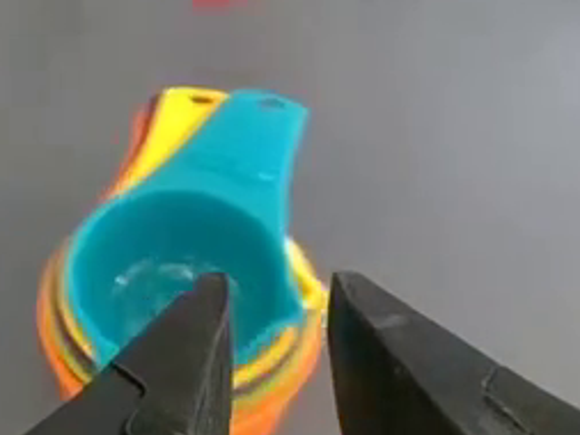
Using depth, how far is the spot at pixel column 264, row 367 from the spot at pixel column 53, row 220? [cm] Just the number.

13

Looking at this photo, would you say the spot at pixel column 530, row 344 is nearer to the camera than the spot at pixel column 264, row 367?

no

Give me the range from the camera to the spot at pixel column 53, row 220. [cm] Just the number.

31

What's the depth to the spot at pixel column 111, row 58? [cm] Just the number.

37

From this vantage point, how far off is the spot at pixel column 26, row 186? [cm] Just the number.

31

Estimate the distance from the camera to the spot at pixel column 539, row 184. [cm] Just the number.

37

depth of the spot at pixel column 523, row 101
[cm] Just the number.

40

